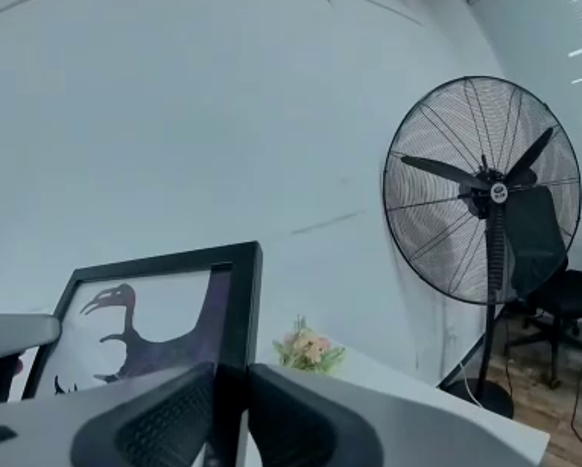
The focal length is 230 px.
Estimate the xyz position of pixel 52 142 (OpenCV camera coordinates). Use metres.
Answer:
(-0.548, -0.235, 0.342)

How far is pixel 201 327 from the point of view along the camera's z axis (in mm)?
112

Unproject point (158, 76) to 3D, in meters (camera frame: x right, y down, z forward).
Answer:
(-0.323, -0.423, 0.472)

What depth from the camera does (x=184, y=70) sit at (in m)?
0.505

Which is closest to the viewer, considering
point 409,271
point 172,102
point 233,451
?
point 233,451

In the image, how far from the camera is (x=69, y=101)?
0.359 meters

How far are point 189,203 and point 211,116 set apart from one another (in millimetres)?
241

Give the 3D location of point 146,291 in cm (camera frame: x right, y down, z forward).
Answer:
(-9.1, 3.7, 12.5)

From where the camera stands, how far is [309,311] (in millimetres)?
647

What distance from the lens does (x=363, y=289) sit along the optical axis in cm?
74.8

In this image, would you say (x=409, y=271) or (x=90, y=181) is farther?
(x=409, y=271)

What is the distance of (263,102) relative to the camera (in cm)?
60.8

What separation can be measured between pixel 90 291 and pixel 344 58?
3.379 feet

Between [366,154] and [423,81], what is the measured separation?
2.339ft

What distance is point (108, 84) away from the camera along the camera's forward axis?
40.9 centimetres

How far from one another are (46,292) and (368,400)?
0.637 meters

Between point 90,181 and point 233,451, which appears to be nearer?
point 233,451

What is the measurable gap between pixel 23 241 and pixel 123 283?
517mm

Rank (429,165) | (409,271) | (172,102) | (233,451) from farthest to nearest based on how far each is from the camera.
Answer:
(409,271), (429,165), (172,102), (233,451)

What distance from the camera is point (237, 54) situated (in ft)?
1.902

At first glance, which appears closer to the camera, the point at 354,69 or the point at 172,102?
the point at 172,102

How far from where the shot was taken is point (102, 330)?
0.110 meters

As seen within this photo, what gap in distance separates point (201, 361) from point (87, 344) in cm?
8.9
